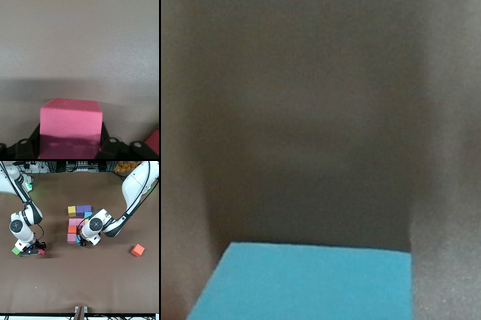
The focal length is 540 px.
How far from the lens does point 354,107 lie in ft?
0.542

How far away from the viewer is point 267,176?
0.177 metres

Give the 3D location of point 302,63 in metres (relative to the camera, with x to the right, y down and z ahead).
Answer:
(-0.005, -0.029, 0.164)

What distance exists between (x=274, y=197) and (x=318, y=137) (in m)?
0.026

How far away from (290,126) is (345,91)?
0.021 m

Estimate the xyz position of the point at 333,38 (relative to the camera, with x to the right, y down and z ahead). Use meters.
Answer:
(0.004, -0.035, 0.161)

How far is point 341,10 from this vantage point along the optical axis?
0.158 m

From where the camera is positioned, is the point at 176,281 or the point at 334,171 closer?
the point at 334,171

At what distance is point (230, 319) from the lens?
13.7 centimetres

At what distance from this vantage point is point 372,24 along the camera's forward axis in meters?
0.158

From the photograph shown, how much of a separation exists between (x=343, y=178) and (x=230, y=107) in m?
0.042

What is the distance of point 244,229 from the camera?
0.185 metres

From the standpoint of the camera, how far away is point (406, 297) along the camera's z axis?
0.490 ft

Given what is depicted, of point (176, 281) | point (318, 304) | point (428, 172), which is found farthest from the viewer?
point (176, 281)

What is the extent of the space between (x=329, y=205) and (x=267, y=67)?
0.048m

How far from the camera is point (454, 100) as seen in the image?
0.159 metres

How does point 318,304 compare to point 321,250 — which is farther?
point 321,250

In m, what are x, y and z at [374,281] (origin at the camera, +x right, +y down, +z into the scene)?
(0.016, 0.036, 0.157)

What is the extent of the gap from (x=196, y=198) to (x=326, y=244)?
0.047 metres

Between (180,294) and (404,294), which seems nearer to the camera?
(404,294)

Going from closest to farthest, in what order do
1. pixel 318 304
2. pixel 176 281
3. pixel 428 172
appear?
pixel 318 304 → pixel 428 172 → pixel 176 281

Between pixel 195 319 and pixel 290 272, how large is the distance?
3.4 centimetres

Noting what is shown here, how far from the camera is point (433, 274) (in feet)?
0.580
